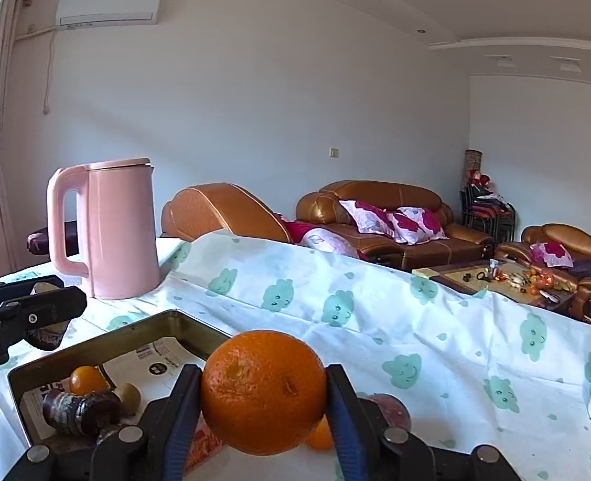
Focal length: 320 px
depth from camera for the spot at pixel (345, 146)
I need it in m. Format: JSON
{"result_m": 3.109}
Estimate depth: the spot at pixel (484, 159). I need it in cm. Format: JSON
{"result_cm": 402.1}
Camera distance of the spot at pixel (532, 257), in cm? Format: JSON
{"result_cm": 269.8}
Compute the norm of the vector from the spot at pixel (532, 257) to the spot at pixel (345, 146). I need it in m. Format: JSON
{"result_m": 2.247}
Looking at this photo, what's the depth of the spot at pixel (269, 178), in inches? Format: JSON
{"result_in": 108.8}
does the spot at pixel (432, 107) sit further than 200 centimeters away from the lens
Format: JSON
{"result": true}
